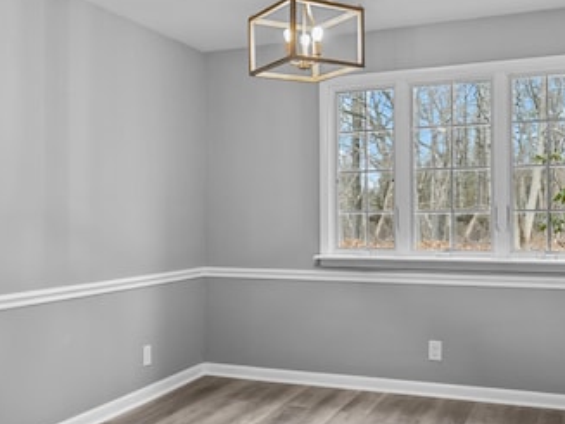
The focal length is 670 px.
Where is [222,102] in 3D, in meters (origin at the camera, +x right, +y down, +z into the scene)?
(-0.47, -0.85, 5.17)

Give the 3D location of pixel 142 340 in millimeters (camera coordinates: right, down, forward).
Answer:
(-936, 853, 4406)

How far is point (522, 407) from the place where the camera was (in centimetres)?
430

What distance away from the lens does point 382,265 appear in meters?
4.67

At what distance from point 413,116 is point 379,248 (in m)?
0.95

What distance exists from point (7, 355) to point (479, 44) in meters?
3.46

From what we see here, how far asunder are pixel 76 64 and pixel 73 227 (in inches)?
37.3

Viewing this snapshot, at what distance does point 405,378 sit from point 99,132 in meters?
2.62

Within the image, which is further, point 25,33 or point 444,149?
point 444,149

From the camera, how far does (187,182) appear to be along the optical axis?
16.4 ft

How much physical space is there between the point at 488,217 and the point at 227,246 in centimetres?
193

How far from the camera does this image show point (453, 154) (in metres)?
4.59

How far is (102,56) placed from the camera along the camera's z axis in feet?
13.4

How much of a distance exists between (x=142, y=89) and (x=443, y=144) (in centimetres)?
208

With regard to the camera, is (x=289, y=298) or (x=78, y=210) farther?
(x=289, y=298)

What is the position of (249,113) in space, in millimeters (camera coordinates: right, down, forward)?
(-254, -751, 5084)

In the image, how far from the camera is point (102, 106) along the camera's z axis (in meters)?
4.07

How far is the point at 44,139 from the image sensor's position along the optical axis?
11.8 feet

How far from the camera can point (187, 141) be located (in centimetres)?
499

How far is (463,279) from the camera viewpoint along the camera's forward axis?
14.6ft

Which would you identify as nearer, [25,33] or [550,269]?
[25,33]
